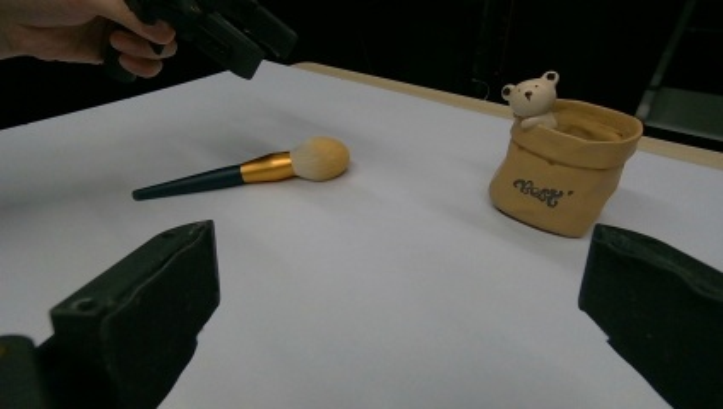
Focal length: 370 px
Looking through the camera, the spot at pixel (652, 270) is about 6.9 cm away.
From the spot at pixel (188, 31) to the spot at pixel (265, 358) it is 20.2 cm.
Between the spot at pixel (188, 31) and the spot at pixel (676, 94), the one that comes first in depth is the spot at pixel (188, 31).
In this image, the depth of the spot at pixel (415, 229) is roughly 27.7 cm.
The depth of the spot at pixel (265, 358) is 19.6 cm.
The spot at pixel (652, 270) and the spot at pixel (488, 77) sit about 183.1 cm from each other.
